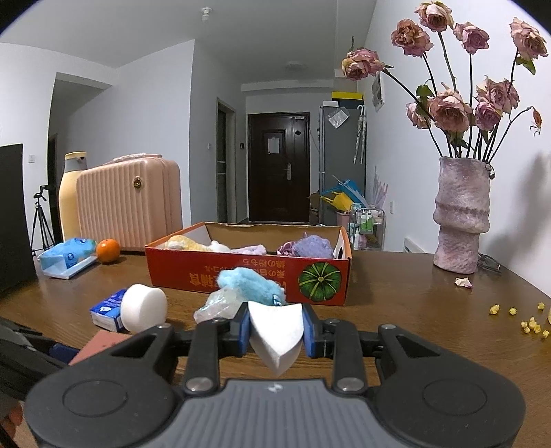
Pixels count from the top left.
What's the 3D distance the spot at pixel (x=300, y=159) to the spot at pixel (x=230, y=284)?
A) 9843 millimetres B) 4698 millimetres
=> B
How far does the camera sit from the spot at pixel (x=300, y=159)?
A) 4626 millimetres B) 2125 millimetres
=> A
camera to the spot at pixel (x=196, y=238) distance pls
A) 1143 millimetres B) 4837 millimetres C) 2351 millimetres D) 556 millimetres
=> D
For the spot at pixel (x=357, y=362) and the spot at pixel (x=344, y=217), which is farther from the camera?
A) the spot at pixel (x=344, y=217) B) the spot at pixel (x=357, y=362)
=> A
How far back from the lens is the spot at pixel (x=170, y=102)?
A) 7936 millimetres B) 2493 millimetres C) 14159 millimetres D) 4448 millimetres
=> B
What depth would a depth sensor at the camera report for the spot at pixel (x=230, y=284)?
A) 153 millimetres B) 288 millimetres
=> B
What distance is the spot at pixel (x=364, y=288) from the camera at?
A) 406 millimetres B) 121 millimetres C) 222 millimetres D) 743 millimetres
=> A
